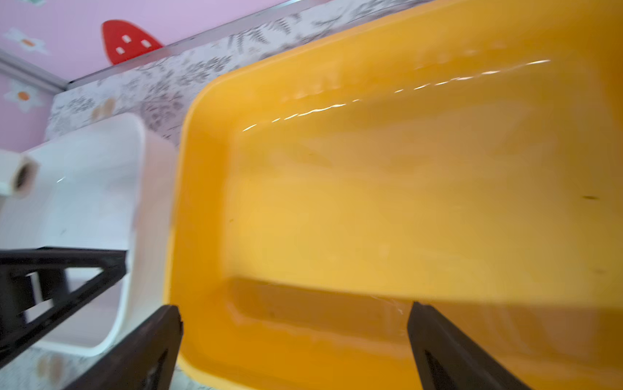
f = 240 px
What's the depth to the point at [164, 386], in inches?
Answer: 3.3 inches, roughly.
What's the depth to the point at [503, 252], in inches?
Answer: 7.6 inches, roughly.
What's the depth to the point at [213, 36], in inches?
Answer: 14.7 inches, roughly.
What's the depth to the point at [296, 57], in inches?
Answer: 8.4 inches, roughly.
What's the depth to the point at [535, 238], in inches?
Answer: 7.4 inches, roughly.
What's the depth to the point at [22, 70], in inches?
Answer: 18.4 inches, roughly.
